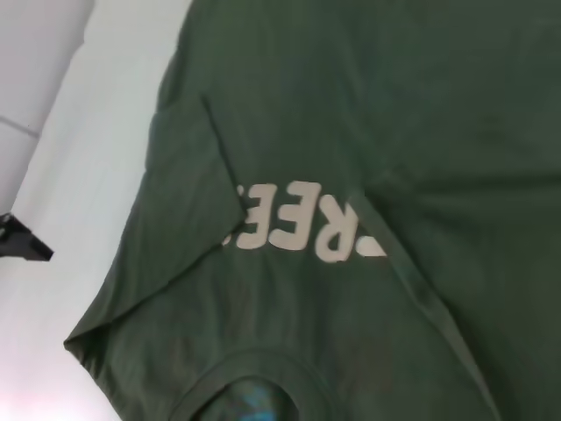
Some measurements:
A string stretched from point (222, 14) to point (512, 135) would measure 38.1 cm.
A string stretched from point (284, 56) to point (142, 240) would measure 22.4 cm.
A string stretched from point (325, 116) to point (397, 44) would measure 7.5 cm.
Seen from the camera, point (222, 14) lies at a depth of 58.6 cm.
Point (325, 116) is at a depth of 42.2 cm.
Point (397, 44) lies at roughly 40.0 cm from the camera.
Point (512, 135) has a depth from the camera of 31.3 cm.
